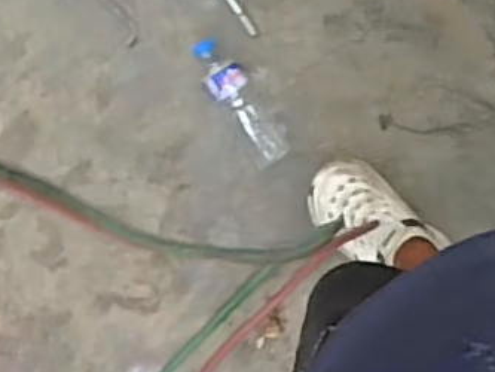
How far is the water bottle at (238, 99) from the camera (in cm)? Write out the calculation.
Edge pixels: (200, 40), (278, 161)
True size ≈ 22.4 cm
Size in pixels = √((278 - 200)² + (161 - 40)²) = 144 px
Focal length ≈ 870 px
Distance = focal length · true size / size in pixels = 870 · 22.4 / 144 = 135.3 cm
